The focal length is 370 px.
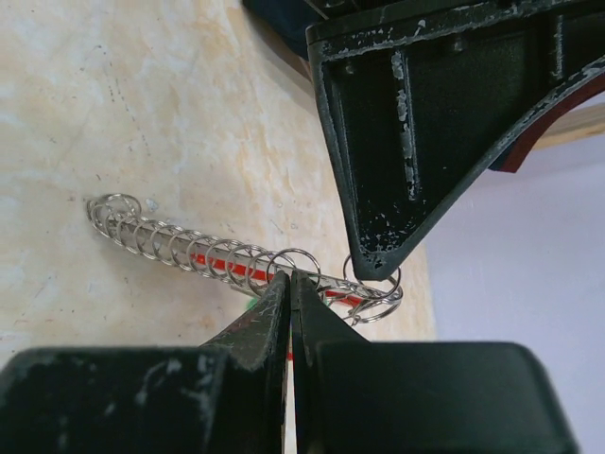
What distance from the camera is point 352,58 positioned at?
103 millimetres

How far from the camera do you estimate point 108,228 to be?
19.3 centimetres

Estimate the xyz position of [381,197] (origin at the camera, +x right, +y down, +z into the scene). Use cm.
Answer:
(2.6, -1.1, 12.4)

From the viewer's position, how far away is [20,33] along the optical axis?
0.598ft

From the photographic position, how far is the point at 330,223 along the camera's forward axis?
0.398 meters

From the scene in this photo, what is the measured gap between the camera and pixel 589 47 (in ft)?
0.287

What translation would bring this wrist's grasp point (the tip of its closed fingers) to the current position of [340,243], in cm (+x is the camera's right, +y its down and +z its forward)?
(4.6, -0.5, 26.1)

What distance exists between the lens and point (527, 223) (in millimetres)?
575

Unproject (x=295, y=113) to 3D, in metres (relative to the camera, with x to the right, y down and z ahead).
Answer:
(-0.007, -0.120, 0.378)

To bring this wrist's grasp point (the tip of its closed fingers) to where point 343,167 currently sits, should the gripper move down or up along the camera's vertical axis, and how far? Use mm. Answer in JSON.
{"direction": "up", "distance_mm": 40}

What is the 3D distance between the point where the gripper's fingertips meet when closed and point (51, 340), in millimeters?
119

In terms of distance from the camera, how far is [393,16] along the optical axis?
3.68 inches

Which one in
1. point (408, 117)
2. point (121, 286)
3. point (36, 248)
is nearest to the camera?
point (408, 117)

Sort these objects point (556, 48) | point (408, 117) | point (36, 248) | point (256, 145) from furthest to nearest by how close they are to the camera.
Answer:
1. point (256, 145)
2. point (36, 248)
3. point (408, 117)
4. point (556, 48)

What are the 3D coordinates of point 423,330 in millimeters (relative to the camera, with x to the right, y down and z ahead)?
(188, 156, 574)

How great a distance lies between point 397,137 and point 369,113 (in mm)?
11

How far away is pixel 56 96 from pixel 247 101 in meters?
0.156

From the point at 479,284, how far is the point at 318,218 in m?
0.367

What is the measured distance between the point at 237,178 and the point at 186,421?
0.272m

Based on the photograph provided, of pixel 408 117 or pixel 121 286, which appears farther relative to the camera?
pixel 121 286

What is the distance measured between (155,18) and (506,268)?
576mm

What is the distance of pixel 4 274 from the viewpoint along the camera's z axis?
16.0cm

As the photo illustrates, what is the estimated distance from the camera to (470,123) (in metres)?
0.107

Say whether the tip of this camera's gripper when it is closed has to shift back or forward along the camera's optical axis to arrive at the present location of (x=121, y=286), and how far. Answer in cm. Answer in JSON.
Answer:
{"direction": "forward", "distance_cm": 5.3}

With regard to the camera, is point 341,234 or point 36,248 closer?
point 36,248

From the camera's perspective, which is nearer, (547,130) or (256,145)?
(256,145)
